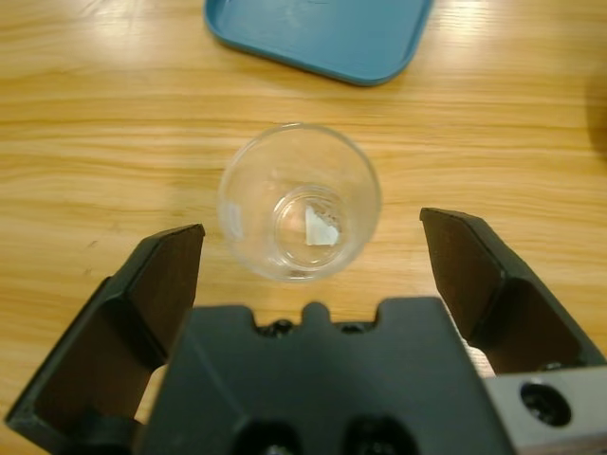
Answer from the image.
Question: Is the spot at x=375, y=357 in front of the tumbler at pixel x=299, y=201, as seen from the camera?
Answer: Yep

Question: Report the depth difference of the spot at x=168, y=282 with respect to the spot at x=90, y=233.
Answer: -12.5 cm

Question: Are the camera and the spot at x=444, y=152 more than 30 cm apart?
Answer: Nope

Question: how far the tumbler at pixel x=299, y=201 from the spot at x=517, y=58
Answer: 19.5 cm

